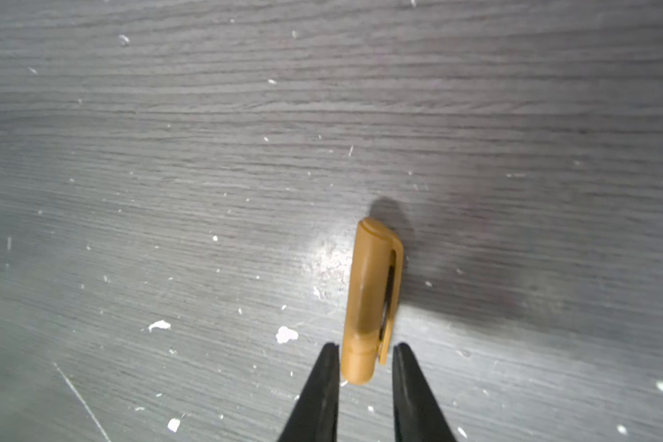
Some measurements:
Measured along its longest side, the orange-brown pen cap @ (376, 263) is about six centimetres.
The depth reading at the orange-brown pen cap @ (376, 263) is ten centimetres.
